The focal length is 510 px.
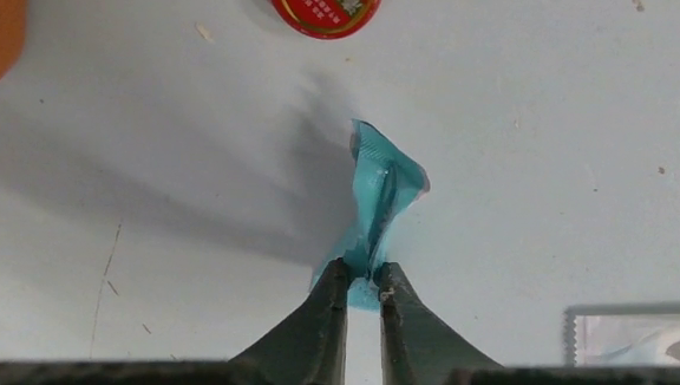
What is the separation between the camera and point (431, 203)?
5.44 inches

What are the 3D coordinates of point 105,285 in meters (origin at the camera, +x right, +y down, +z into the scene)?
(-0.081, 0.032, 0.179)

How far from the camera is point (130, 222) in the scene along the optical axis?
0.537 feet

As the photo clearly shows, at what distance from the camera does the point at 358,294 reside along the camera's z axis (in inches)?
5.55

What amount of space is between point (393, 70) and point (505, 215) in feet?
0.162

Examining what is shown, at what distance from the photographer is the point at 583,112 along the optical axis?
118 mm

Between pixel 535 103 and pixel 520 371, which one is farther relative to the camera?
pixel 535 103

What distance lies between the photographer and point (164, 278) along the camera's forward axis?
0.172m

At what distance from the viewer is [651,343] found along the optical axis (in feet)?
0.465

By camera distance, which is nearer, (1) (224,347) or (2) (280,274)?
(2) (280,274)

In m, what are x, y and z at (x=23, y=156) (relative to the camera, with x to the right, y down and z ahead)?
(-0.096, -0.011, 0.160)

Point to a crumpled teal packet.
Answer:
(385, 190)

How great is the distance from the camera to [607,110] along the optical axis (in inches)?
4.60

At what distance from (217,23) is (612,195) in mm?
108

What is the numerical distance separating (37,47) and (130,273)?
0.074 metres

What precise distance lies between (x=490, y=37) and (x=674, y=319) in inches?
3.83

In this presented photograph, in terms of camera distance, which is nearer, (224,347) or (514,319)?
(514,319)

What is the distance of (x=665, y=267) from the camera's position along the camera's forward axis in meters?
0.132
